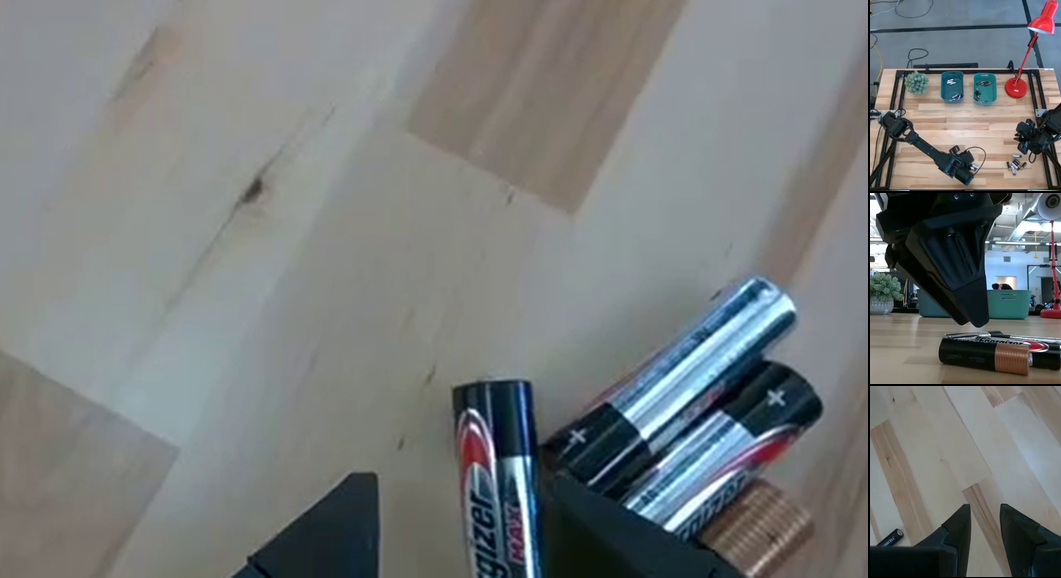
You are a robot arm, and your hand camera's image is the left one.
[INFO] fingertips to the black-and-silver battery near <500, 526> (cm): 1.1
